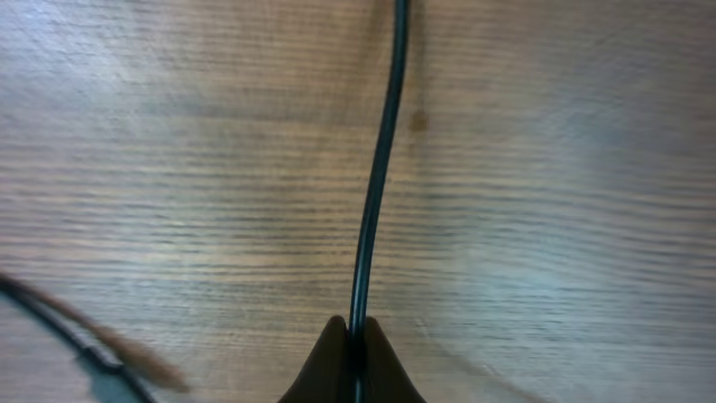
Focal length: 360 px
Prompt: Distance to point 653,364 exceeds distance to point 502,200 by how much?
Response: 3.0 cm

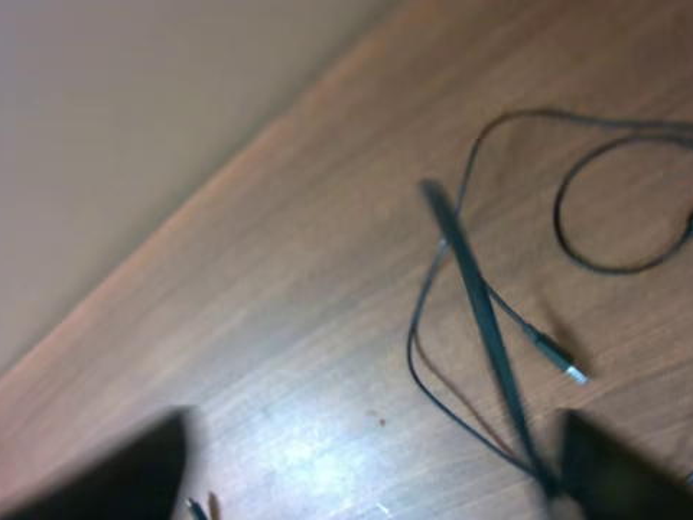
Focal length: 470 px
Prompt: Distance to point 484,26 exceeds distance to point 630,106 by how much?
Response: 8.0 cm

